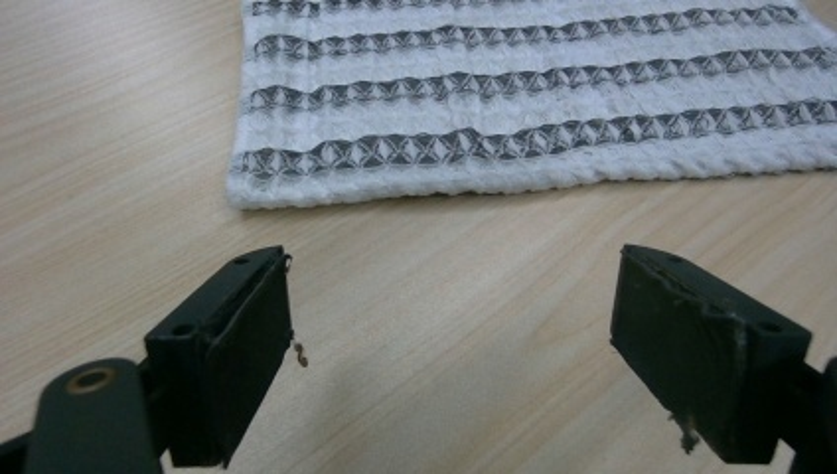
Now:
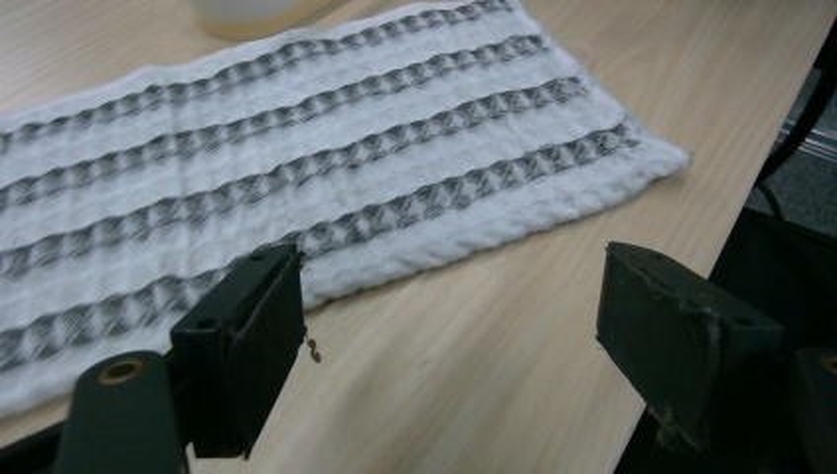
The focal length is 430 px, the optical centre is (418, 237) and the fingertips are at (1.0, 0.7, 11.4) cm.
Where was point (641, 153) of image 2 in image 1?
out of view
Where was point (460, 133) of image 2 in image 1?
[720, 76]
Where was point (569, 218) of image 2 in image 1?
[830, 164]
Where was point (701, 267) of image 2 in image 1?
out of view
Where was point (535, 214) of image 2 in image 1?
[801, 152]
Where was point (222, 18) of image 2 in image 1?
out of view
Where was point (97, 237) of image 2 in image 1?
[401, 91]
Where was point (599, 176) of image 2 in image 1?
out of view
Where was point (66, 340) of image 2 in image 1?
[388, 157]
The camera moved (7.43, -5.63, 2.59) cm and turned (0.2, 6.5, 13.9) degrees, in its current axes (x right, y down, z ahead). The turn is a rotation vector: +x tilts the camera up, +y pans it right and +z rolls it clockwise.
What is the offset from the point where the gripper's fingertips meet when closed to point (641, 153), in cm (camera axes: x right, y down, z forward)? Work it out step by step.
In image 1: out of view, so can't triangulate
Estimated depth ≈ 16.7 cm
Right of the camera = (x - centre x) * depth / focal length = (641 - 418) * 16.7 / 430 = 8.7 cm
Down from the camera = (y - centre y) * depth / focal length = (153 - 237) * 16.7 / 430 = -3.3 cm
Offset = (right, down, depth) - fingertips = (8.7, -3.3, 16.7) - (1.0, 0.7, 11.4) = (7.7, -4.0, 5.3) cm
Would closing now pinch that exact spot? no
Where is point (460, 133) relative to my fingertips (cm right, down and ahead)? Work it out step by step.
In image 1: (720, 76)
Lens distortion: small
Without the rotation = (720, 76) rotated by (-0.2, -6.5, -13.9) degrees = (609, 30)
Disparity in x = 609 - 460 = 149 px
Pixels from centre = 609 - 418 = 191 px
Depth = (focal length * move right - pixels from centre * move ahead) / disparity = (430 * 7.43 - 191 * 2.59) / 149 = (3194.9 - 494.69) / 149 = 2700.21 / 149 = 18.1 cm
Right of the camera = (x - centre x) * depth / focal length = (460 - 418) * 18.1 / 430 = 1.8 cm
Down from the camera = (y - centre y) * depth / focal length = (133 - 237) * 18.1 / 430 = -4.4 cm
Offset = (right, down, depth) - fingertips = (1.8, -4.4, 18.1) - (1.0, 0.7, 11.4) = (0.8, -5.1, 6.7) cm
Would closing now pinch that exact spot? no
